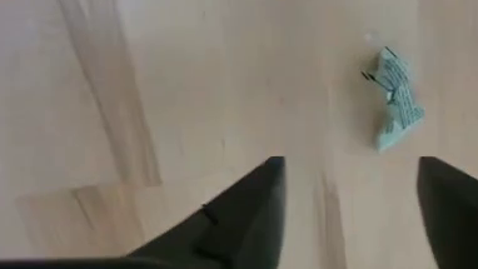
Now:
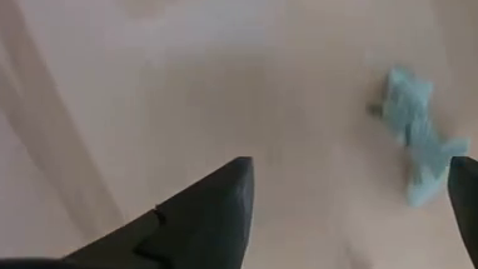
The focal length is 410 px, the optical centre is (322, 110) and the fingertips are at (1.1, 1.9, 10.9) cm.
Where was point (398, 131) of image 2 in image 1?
[386, 92]
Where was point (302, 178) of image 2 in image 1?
[300, 118]
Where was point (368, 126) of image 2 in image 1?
[360, 86]
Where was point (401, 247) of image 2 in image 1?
[362, 183]
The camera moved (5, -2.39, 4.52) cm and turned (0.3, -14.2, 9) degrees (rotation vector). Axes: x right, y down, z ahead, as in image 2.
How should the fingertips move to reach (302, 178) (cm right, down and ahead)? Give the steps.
Same point in image 1: (300, 118)
Lens distortion: small
Corrected for the turn = (300, 118) rotated by (-0.3, 14.2, -9) degrees = (404, 116)
Shift in x = 404 − 302 = 102 px
Pixels from centre = 404 − 322 = 82 px
Depth = (focal length × move right − pixels from centre × move ahead) ÷ shift = (410 × 5 − 82 × 4.52) ÷ 102 = (2050 − 370.64) ÷ 102 = 1679.36 ÷ 102 = 16.5 cm
Right of the camera = (x − centre x) × depth ÷ focal length = (302 − 322) × 16.5 ÷ 410 = -0.8 cm
Down from the camera = (y − centre y) × depth ÷ focal length = (178 − 110) × 16.5 ÷ 410 = 2.7 cm
Offset = (right, down, depth) − fingertips = (-0.8, 2.7, 16.5) − (1.1, 1.9, 10.9) = (-1.9, 0.8, 5.6) cm
If I closed now, would that point be between the fingertips? no
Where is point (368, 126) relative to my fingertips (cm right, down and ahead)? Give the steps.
Same point in image 1: (360, 86)
Lens distortion: small
Corrected for the turn = (360, 86) rotated by (-0.3, 14.2, -9) degrees = (462, 73)
Shift in x = 462 − 368 = 94 px
Pixels from centre = 462 − 322 = 140 px
Depth = (focal length × move right − pixels from centre × move ahead) ÷ shift = (410 × 5 − 140 × 4.52) ÷ 94 = (2050 − 632.8) ÷ 94 = 1417.2 ÷ 94 = 15.1 cm
Right of the camera = (x − centre x) × depth ÷ focal length = (368 − 322) × 15.1 ÷ 410 = 1.7 cm
Down from the camera = (y − centre y) × depth ÷ focal length = (126 − 110) × 15.1 ÷ 410 = 0.6 cm
Offset = (right, down, depth) − fingertips = (1.7, 0.6, 15.1) − (1.1, 1.9, 10.9) = (0.6, -1.3, 4.2) cm
If I closed now, would that point be between the fingertips? no
